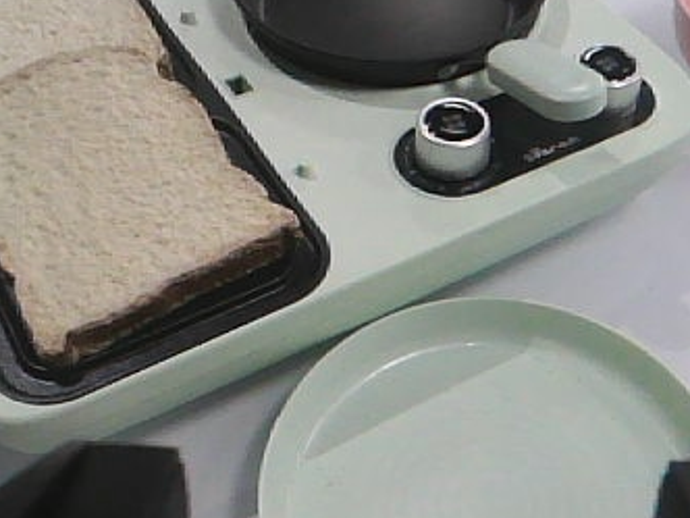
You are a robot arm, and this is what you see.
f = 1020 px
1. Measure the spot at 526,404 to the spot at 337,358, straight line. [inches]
3.3 in
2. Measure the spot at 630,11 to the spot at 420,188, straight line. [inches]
10.3 in
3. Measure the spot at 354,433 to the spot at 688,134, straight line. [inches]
8.1 in
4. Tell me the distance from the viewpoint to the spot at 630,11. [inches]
24.4 in
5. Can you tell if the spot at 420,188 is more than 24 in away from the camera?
No
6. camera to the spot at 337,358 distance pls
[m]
0.428 m
